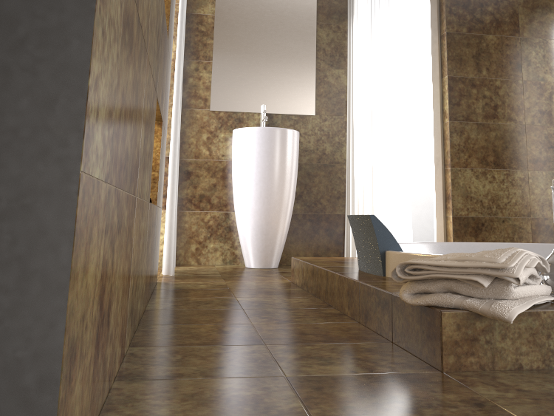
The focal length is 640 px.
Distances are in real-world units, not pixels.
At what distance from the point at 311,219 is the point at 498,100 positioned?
5.76ft

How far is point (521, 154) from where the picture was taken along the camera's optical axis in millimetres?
4893

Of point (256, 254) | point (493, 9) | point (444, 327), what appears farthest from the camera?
point (493, 9)

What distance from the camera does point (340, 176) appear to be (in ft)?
15.4

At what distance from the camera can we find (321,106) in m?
4.68

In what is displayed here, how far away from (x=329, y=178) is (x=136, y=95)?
3.39 metres

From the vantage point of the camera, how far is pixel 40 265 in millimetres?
726

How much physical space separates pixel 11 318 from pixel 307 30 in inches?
166

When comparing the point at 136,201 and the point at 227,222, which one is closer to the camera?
the point at 136,201

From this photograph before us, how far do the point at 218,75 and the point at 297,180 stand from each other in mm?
950

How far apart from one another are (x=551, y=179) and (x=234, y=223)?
2.47 m

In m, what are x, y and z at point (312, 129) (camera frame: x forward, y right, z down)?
(4.67, 0.26, -0.57)

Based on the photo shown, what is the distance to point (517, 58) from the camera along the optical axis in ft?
16.1

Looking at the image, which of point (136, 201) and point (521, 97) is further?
point (521, 97)

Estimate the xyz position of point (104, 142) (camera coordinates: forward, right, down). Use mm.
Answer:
(909, -242, -93)

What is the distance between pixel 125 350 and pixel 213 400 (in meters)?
0.46

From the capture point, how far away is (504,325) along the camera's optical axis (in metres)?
1.45

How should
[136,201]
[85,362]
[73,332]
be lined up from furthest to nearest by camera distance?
1. [136,201]
2. [85,362]
3. [73,332]

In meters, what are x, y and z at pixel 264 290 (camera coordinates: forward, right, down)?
(2.98, -0.05, 0.36)

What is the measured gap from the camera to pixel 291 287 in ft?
10.3

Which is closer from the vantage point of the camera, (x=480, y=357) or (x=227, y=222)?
(x=480, y=357)

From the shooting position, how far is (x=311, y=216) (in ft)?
15.3

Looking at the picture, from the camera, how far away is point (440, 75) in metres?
4.94
